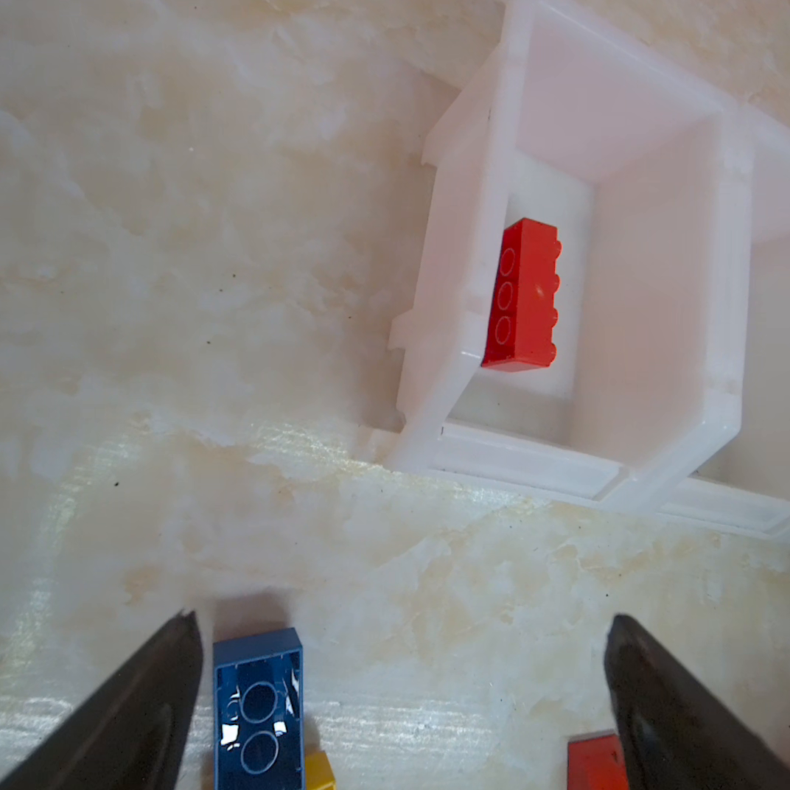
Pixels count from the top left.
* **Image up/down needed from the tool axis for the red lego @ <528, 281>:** up
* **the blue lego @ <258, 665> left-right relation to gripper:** left
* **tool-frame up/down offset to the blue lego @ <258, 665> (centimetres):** 9.0 down
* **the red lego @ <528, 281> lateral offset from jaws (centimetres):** 6.0 to the right
